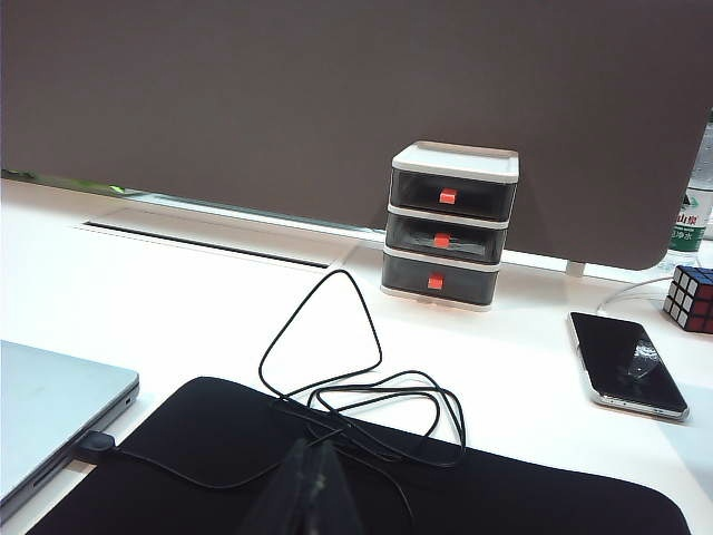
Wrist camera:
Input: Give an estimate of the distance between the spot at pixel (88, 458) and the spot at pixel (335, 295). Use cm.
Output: 30.9 cm.
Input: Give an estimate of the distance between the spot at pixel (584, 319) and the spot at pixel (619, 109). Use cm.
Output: 25.5 cm.
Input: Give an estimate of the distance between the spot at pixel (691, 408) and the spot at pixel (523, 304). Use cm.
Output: 20.2 cm.
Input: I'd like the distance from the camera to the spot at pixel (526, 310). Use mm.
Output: 583 mm.
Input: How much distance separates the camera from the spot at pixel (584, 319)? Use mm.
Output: 551 mm.
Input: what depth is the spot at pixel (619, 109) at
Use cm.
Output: 60.1 cm.
